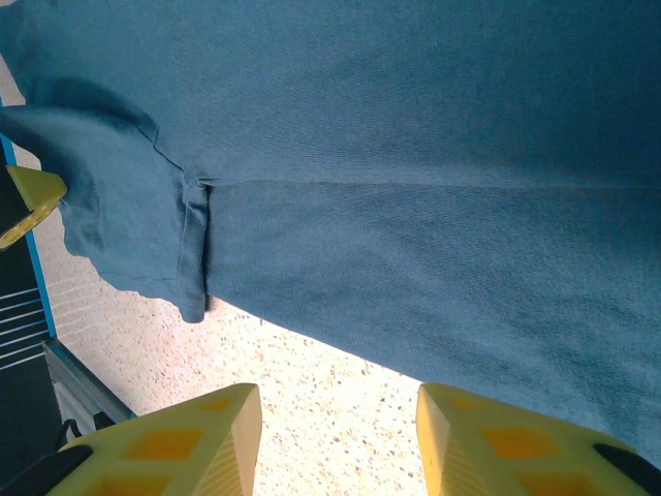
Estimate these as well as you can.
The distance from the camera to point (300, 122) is 17.8 centimeters.
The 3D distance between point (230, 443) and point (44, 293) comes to 69.2 centimeters.
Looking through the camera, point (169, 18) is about 20.9 centimeters away.
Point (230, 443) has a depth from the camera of 7.0 centimeters.
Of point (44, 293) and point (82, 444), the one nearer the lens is point (82, 444).
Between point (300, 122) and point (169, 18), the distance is 10.1 centimeters.
